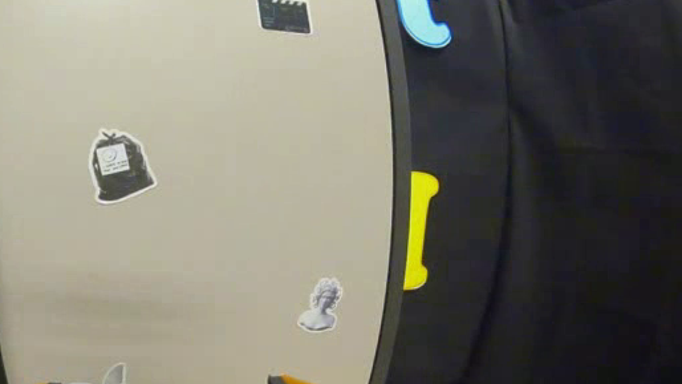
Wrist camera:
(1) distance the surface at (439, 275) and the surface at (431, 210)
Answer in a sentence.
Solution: The segment joining the surface at (439, 275) and the surface at (431, 210) has a length of 0.186 m.
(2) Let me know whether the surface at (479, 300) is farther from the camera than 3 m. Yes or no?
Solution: no
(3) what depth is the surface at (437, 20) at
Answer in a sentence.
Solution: In this image, the depth of the surface at (437, 20) is roughly 1.037 m.
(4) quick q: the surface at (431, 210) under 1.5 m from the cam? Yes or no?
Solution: yes
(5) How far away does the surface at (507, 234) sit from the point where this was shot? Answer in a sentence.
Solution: The surface at (507, 234) has a depth from the camera of 1.120 m.
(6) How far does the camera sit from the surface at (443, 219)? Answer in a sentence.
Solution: The camera sees the surface at (443, 219) at a depth of 1.060 m.
